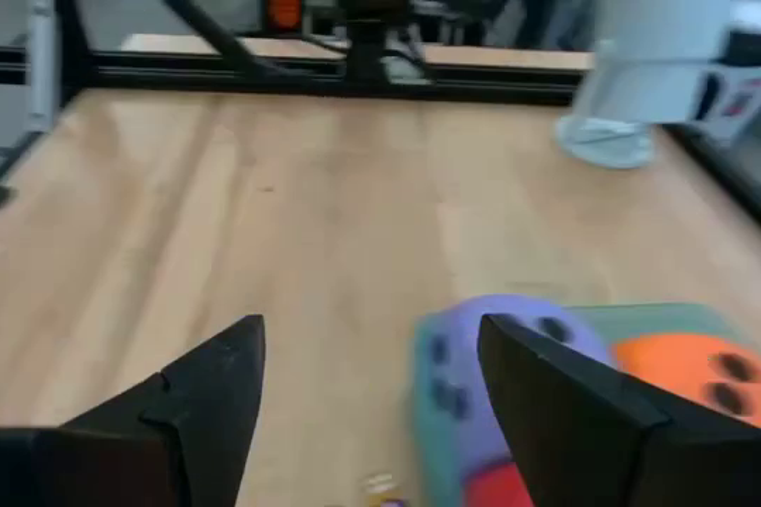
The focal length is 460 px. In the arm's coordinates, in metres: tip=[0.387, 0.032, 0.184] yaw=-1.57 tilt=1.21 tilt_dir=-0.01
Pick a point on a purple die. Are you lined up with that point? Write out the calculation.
Purple die: at (460, 389)
Going straight down, the gripper lands: below the picture
Error right in the picture ≈ 0.053 m
Error up in the picture ≈ 0.049 m
Picture right, in the arm's axes = (cos(yaw), sin(yaw)) = (cos(-1.57), sin(-1.57)) = (0.001, -1.000)
Picture up, in the arm's axes = (-sin(yaw), cos(yaw)) = (1.000, 0.001)
Move = error right × picture right + error up × picture up = 0.053 × (0.001, -1.000) + 0.049 × (1.000, 0.001) = (0.049, -0.053) m
Target = tip + move = (0.387, 0.032) + (0.049, -0.053) = (0.436, -0.021) m
Length of the move = √(0.049² + (-0.053)²) = 0.072 m
Lined up (within 0.02 m)? 0.072 ≥ 0.02, so no
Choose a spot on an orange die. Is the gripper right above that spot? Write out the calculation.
Orange die: at (695, 365)
Going straight down, the gripper lands: below the picture
Error right in the picture ≈ 0.168 m
Error up in the picture ≈ 0.058 m
Picture right, in the arm's axes = (cos(yaw), sin(yaw)) = (cos(-1.57), sin(-1.57)) = (0.001, -1.000)
Picture up, in the arm's axes = (-sin(yaw), cos(yaw)) = (1.000, 0.001)
Move = error right × picture right + error up × picture up = 0.168 × (0.001, -1.000) + 0.058 × (1.000, 0.001) = (0.058, -0.168) m
Target = tip + move = (0.387, 0.032) + (0.058, -0.168) = (0.445, -0.136) m
Length of the move = √(0.058² + (-0.168)²) = 0.178 m
Lined up (within 0.02 m)? 0.178 ≥ 0.02, so no
